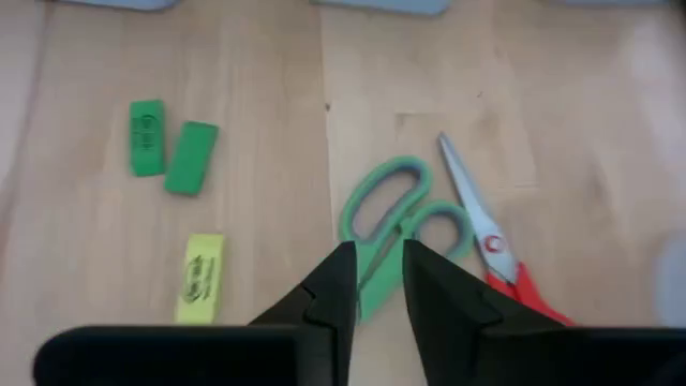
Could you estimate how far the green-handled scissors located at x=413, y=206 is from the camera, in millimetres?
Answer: about 217 mm
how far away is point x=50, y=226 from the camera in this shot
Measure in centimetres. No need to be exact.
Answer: about 20 cm
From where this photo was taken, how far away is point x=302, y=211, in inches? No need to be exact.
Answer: about 8 in
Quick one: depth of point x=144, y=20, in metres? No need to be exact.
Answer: about 0.24 m
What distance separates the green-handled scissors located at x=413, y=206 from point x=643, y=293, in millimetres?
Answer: about 154 mm
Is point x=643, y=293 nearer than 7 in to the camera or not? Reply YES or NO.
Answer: NO
